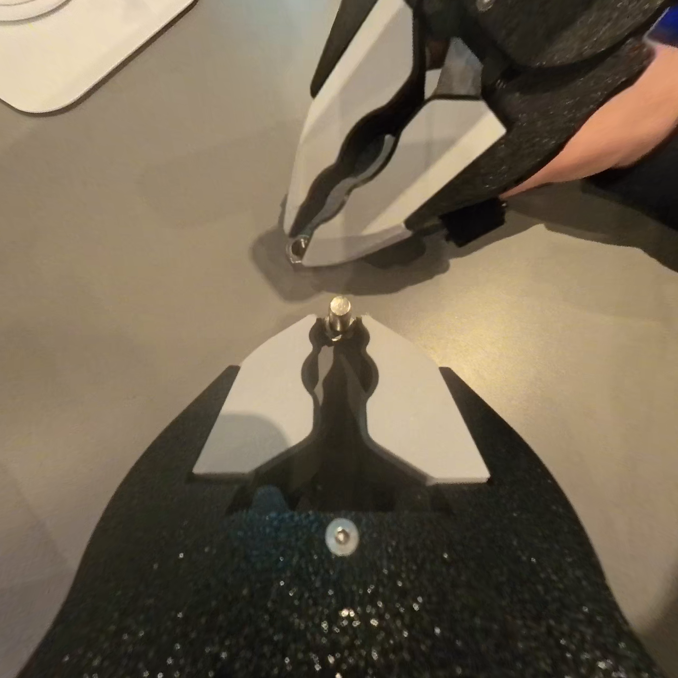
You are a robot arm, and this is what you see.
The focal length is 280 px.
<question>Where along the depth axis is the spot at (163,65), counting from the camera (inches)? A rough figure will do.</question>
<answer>Maybe 8 in.</answer>
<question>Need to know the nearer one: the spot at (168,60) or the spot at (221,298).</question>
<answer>Looks like the spot at (221,298).</answer>
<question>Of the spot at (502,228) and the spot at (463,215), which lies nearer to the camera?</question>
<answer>It's the spot at (463,215).</answer>
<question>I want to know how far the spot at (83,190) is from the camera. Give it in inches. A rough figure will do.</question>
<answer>Looks like 7 in.</answer>
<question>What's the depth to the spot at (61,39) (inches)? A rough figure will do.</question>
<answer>Roughly 8 in.</answer>
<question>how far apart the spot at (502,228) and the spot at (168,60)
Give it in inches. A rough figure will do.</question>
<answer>roughly 10 in</answer>
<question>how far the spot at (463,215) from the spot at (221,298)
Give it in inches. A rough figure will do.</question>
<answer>Roughly 5 in in a straight line.</answer>
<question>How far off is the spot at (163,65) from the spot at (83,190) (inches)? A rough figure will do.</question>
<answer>My estimate is 4 in.</answer>
